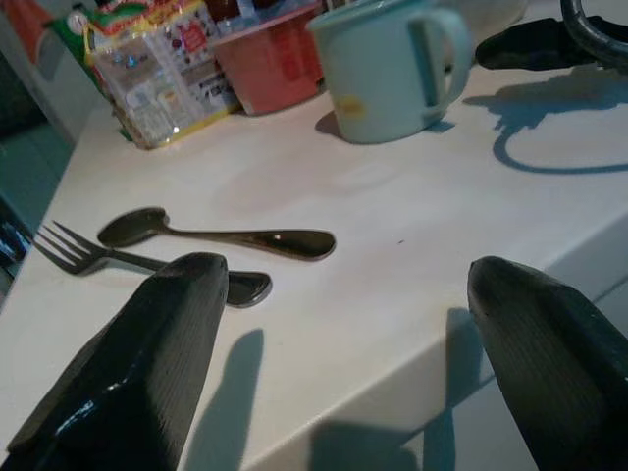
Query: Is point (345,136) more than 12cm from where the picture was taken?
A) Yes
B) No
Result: A) Yes
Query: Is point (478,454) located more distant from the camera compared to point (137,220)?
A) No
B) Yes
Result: A) No
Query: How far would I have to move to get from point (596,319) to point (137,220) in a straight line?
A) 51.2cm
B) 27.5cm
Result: B) 27.5cm
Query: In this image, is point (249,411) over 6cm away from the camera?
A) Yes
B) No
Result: A) Yes
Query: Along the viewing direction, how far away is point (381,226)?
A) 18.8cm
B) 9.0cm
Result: A) 18.8cm
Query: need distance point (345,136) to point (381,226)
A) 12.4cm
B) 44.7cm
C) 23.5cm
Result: A) 12.4cm
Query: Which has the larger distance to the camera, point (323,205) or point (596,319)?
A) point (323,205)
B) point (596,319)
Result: A) point (323,205)
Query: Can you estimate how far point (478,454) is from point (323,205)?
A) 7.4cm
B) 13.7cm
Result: B) 13.7cm
